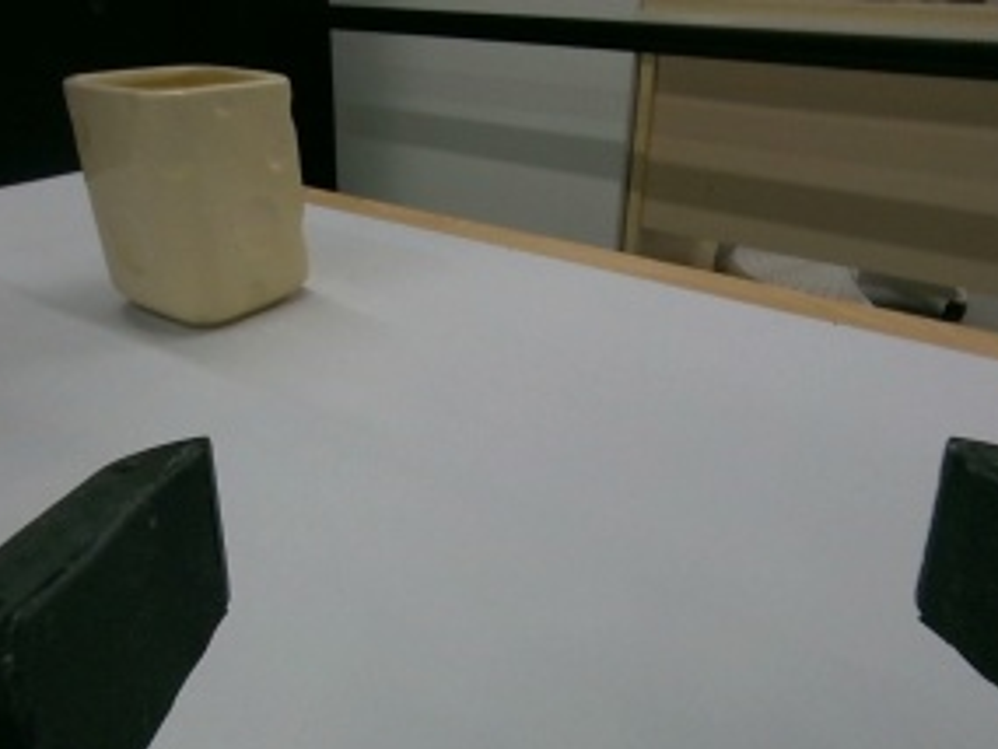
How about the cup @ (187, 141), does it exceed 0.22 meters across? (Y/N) N
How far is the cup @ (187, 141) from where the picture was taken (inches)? 12.8 inches
